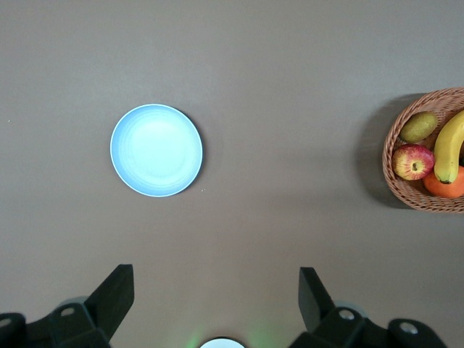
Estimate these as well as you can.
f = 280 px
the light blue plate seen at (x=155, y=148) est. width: 19.8cm
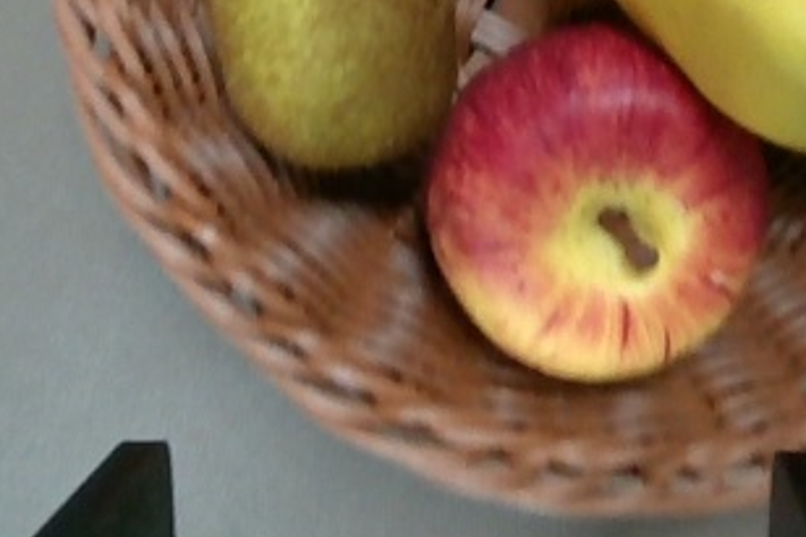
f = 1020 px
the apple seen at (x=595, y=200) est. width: 6.8cm
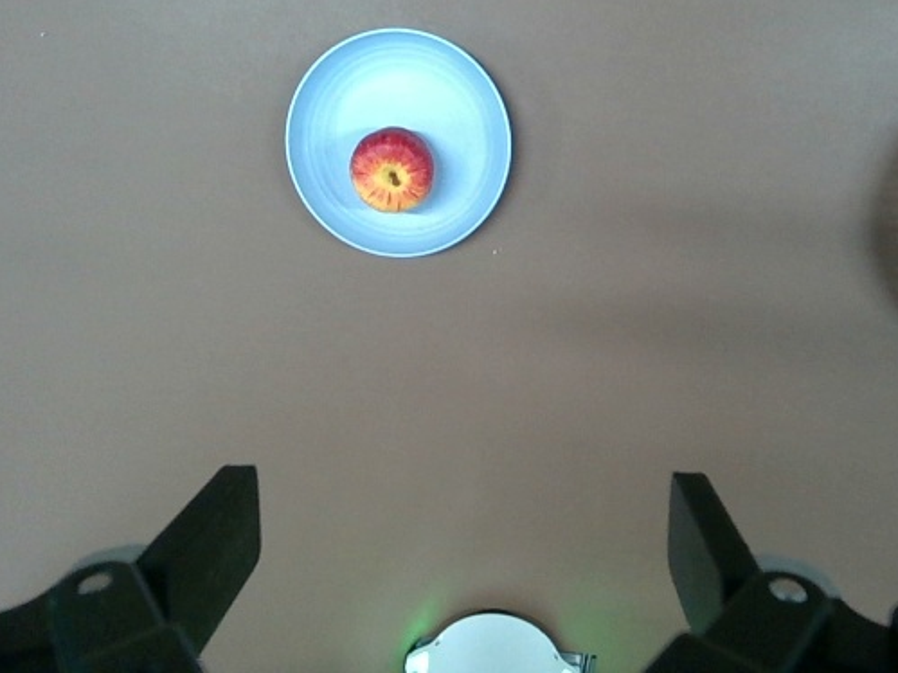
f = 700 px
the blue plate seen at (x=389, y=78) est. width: 19.8cm
